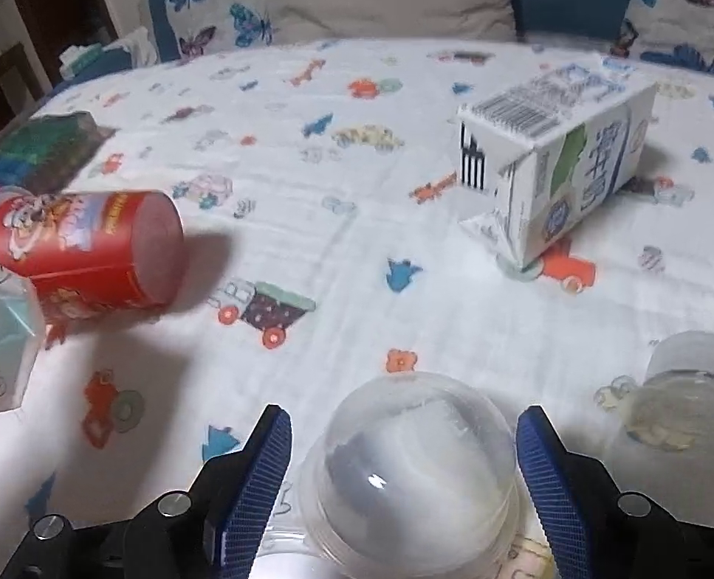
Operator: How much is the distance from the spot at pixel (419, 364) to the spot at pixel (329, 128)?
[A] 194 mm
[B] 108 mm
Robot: [A]
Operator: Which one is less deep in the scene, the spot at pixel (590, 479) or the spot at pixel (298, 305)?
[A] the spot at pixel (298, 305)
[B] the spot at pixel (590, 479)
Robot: [B]
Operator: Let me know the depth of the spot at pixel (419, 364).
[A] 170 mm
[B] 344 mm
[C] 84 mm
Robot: [A]
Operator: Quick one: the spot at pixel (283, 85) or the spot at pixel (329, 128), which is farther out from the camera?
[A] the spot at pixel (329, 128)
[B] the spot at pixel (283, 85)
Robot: [B]
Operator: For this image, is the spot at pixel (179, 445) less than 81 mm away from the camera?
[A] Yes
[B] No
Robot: [B]
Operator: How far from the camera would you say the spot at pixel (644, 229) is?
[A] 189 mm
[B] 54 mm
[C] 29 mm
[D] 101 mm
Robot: [A]
